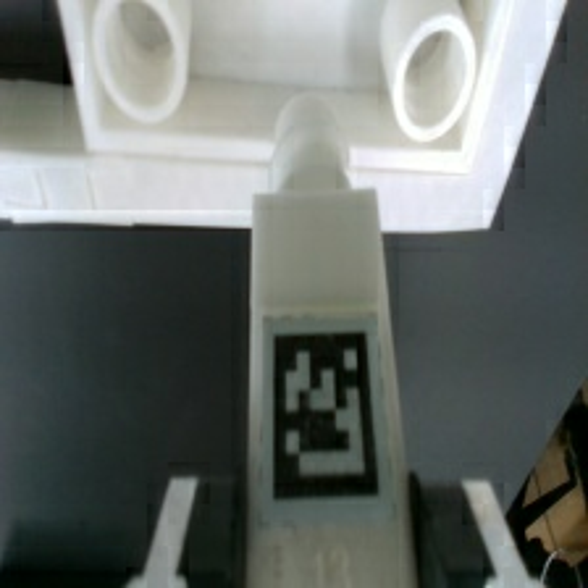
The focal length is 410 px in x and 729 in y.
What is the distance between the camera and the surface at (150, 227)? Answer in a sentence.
Measured from the camera, the surface at (150, 227) is 228 mm away.
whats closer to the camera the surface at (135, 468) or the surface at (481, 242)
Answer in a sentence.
In the comparison between the surface at (135, 468) and the surface at (481, 242), the closer to the camera is the surface at (481, 242).
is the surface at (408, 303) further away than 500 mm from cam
No.
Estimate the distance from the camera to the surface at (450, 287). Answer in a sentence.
Along the camera's viewing axis, the surface at (450, 287) is 269 mm out.
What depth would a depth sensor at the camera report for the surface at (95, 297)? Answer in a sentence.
From the viewpoint of this photo, the surface at (95, 297) is 247 mm away.
